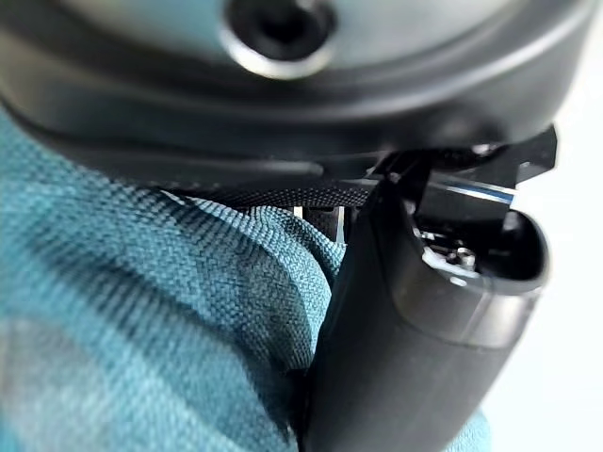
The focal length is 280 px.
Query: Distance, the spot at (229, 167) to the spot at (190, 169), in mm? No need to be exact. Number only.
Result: 10
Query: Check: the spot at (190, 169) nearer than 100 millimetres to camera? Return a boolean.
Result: true
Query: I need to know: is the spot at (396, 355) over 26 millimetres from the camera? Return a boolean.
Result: true
